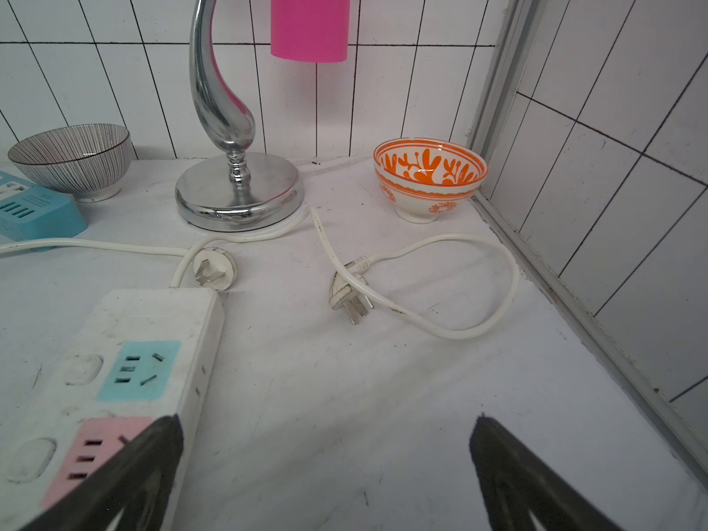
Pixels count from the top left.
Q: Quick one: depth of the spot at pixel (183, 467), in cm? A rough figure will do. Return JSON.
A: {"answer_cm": 15}
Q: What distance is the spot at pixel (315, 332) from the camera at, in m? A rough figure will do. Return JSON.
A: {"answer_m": 0.22}
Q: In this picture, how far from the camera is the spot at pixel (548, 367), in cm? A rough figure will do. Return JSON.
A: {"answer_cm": 22}
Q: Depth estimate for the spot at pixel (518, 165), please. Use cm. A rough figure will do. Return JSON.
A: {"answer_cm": 40}
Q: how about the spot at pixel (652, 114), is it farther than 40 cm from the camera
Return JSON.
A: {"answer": false}
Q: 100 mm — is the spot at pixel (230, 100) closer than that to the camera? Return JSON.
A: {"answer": false}
